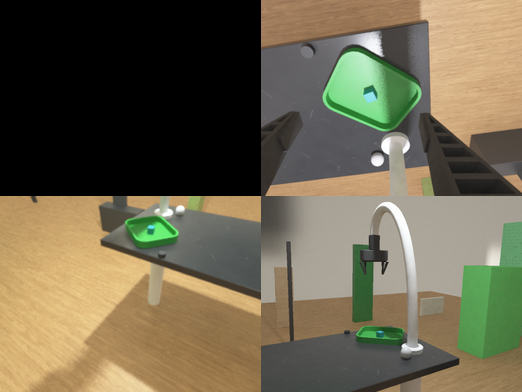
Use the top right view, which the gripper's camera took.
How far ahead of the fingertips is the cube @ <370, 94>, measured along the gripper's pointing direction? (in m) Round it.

0.26 metres along the approach axis.

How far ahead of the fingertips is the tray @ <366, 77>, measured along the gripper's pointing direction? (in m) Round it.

0.29 metres along the approach axis.

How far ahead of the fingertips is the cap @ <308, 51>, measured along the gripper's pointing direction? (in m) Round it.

0.27 metres along the approach axis.

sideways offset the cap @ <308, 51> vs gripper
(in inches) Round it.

Maybe 6 inches to the left.

